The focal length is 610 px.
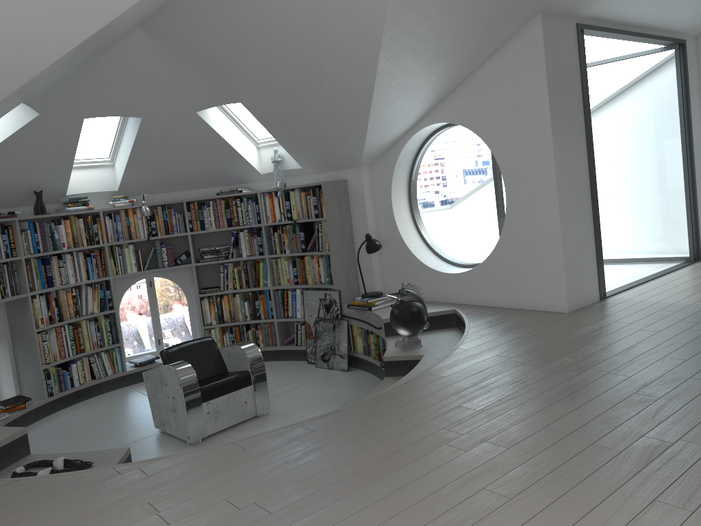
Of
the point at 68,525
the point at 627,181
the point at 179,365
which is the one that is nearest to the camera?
the point at 68,525

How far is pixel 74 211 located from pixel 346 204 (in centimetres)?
298

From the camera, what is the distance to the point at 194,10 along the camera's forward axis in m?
4.78

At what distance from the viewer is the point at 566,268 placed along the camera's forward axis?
5.04 metres

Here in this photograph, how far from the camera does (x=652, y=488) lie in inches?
87.6

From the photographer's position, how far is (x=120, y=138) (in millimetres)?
6785

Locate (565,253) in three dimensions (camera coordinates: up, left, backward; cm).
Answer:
(-7, -178, -503)

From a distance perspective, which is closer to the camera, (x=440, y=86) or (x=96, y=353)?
(x=440, y=86)

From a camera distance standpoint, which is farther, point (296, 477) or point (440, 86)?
point (440, 86)

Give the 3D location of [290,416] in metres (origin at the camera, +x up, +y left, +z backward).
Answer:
(-1.52, 0.53, -5.39)

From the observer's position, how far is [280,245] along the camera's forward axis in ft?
23.5

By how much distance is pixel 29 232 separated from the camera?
6230mm

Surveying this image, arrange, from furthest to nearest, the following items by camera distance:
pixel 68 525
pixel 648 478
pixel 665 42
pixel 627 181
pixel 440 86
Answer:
1. pixel 627 181
2. pixel 665 42
3. pixel 440 86
4. pixel 68 525
5. pixel 648 478

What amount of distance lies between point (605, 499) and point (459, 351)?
2.13 meters

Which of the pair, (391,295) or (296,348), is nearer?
(391,295)

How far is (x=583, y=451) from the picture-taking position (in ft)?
8.47

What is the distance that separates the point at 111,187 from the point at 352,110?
3.28m

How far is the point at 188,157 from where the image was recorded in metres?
6.98

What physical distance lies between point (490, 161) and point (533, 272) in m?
30.8

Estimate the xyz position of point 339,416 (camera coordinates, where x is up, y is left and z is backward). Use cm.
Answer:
(-94, 6, -333)

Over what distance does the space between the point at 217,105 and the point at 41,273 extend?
2.56m

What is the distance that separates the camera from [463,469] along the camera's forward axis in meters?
2.55

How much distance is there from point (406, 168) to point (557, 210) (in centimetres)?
195
